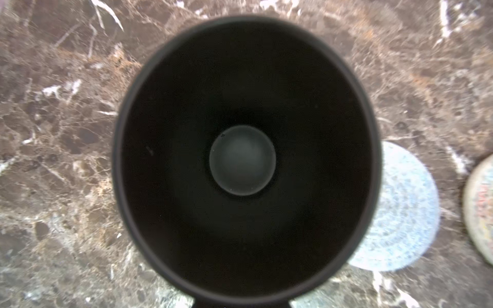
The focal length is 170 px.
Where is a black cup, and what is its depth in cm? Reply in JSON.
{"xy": [247, 152], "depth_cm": 14.9}
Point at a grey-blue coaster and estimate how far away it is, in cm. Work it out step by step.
Position in the image: (403, 229)
Opposite edges: (386, 271), (417, 159)
Span in the image = √((417 - 386)² + (271 - 159)²) = 116 px
Physical span ≈ 9.7 cm
Depth = focal length × physical span / span in the image = 170 × 9.7 / 116 = 14.2 cm
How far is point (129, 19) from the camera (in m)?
0.191
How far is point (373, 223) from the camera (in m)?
0.153
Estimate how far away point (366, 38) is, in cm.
17.5
